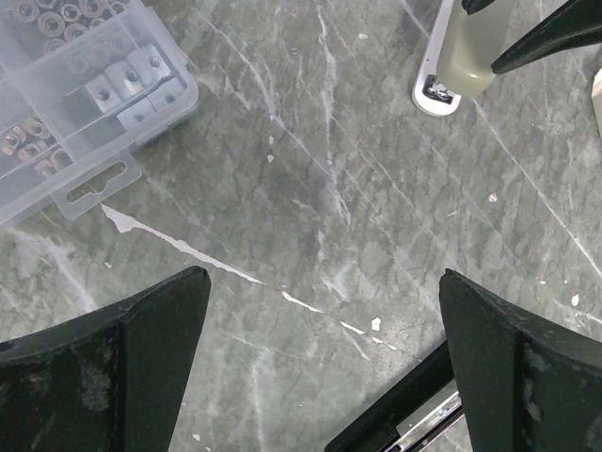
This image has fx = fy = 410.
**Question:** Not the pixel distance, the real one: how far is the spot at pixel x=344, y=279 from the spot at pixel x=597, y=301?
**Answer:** 182mm

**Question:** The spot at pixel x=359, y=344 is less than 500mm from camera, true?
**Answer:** yes

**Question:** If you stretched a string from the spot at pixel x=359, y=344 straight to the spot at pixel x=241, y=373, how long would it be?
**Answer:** 75mm

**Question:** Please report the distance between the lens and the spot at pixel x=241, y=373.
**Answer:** 251mm

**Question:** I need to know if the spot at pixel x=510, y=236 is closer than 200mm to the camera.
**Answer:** no

